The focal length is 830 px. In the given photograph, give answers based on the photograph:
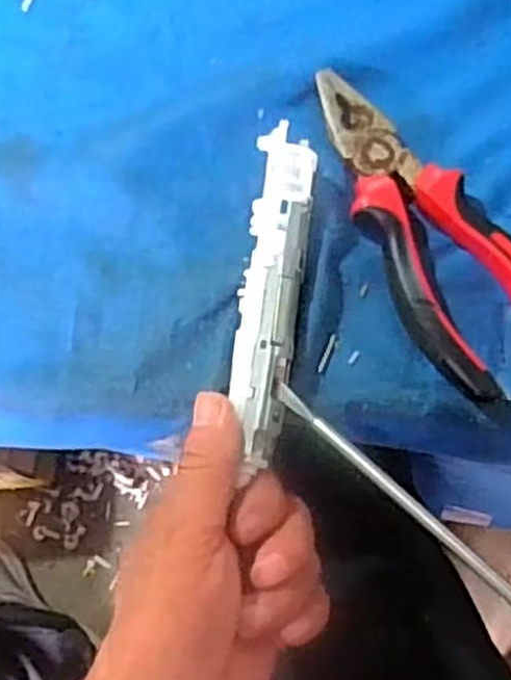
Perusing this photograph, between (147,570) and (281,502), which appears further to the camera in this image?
(281,502)

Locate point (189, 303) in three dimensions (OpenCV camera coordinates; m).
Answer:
(-0.027, -0.015, 0.357)

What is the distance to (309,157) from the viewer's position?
35.2 centimetres

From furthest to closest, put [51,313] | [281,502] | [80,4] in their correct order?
[80,4] > [51,313] > [281,502]

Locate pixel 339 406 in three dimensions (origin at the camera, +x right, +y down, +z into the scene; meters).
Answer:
(0.035, 0.027, 0.340)

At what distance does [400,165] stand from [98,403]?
163mm

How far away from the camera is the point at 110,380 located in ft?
1.160

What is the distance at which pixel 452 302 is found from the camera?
349 mm

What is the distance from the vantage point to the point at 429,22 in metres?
0.392

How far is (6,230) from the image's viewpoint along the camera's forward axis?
376 millimetres

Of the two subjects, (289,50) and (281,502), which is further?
(289,50)

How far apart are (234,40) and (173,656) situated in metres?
0.273

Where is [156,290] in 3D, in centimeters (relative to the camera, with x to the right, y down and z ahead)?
(-4.2, -2.1, 36.2)

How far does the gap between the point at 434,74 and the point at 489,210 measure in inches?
2.82

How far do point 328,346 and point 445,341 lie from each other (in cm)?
4.9

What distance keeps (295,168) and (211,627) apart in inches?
7.31

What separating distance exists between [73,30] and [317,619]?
0.949ft

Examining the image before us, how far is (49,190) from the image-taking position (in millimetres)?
379

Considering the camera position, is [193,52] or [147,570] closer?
[147,570]

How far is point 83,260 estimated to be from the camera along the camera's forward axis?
1.215 feet

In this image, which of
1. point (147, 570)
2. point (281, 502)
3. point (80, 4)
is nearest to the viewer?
point (147, 570)

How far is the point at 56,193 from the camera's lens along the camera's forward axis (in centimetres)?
37.9

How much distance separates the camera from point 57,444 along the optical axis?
374mm
